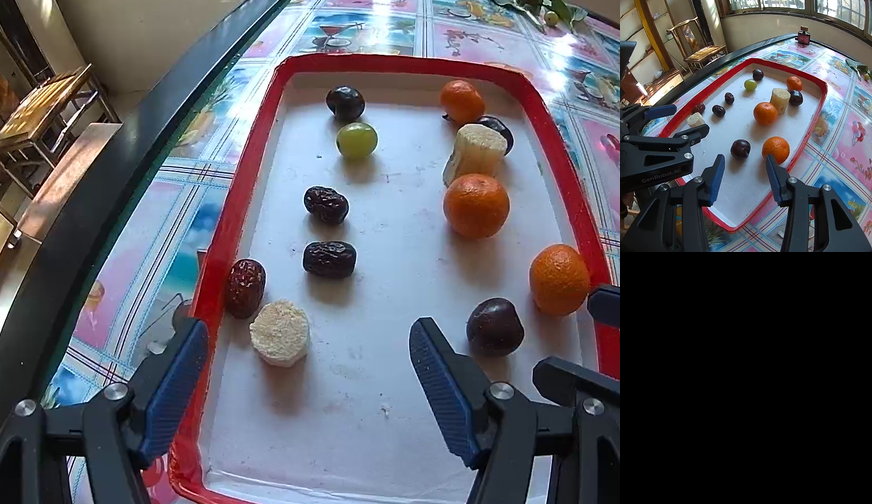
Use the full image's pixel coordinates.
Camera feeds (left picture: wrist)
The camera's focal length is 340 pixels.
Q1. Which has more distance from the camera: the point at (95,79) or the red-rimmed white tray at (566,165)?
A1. point at (95,79)

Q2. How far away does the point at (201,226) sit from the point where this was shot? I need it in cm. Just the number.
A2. 20.5

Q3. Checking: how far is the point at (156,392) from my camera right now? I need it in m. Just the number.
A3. 0.075

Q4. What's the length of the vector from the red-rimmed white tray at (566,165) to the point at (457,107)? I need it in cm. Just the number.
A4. 8.4

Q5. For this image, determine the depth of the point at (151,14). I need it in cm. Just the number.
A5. 116.6

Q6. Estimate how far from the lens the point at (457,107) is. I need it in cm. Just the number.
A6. 20.4

